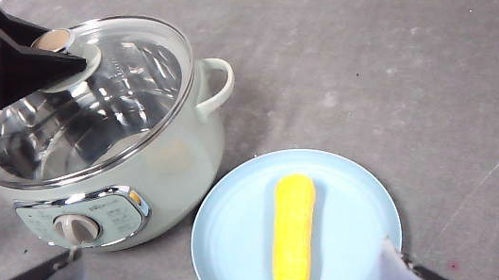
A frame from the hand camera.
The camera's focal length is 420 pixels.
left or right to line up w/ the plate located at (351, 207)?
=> right
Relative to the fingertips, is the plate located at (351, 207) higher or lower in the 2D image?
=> higher
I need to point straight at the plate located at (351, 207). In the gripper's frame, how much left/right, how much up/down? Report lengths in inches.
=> 4.6 to the right / 4.4 down
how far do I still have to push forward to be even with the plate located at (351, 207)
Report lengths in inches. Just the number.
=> 10.7
